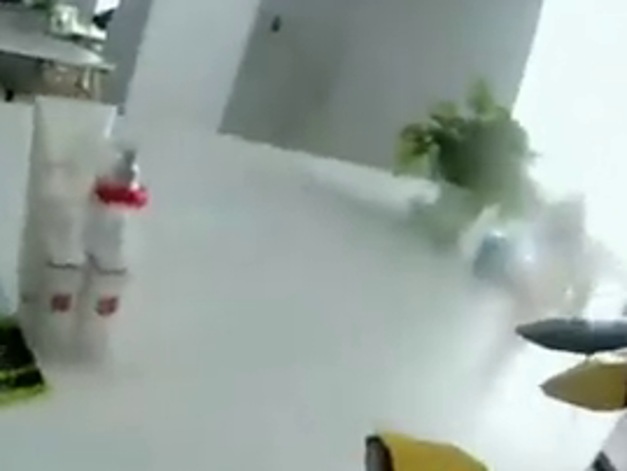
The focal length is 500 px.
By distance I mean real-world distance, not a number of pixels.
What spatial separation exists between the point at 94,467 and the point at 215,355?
0.568ft

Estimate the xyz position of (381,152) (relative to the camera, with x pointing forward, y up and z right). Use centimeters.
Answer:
(299.9, 49.3, 42.8)

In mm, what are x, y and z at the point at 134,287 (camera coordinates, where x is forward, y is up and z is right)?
(465, -54, -176)

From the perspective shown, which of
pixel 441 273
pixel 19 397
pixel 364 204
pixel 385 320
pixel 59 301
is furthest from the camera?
pixel 364 204

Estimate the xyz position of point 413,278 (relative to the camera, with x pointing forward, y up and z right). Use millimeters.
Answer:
(813, -71, 169)

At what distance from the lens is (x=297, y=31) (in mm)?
3446

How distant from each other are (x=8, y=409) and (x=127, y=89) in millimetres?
2770

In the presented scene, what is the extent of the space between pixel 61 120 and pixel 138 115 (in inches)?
106.97

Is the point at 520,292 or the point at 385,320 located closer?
the point at 385,320

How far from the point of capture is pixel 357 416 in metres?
0.42

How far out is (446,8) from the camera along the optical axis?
267.4 cm

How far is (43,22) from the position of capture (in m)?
2.97

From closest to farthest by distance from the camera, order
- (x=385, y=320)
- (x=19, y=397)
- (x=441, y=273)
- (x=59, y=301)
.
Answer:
(x=19, y=397) < (x=59, y=301) < (x=385, y=320) < (x=441, y=273)

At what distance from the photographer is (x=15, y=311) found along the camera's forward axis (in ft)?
1.13

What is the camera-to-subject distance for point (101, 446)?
0.27m

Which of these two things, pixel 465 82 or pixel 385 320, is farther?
pixel 465 82

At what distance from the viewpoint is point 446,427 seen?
44.8 centimetres

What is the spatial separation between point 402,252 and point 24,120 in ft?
2.62

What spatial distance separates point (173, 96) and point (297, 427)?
2.82m

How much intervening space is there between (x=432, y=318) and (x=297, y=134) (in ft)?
9.47

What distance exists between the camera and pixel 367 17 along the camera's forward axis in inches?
119.70

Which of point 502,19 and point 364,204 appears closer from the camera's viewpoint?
point 364,204

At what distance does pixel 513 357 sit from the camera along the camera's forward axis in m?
0.67
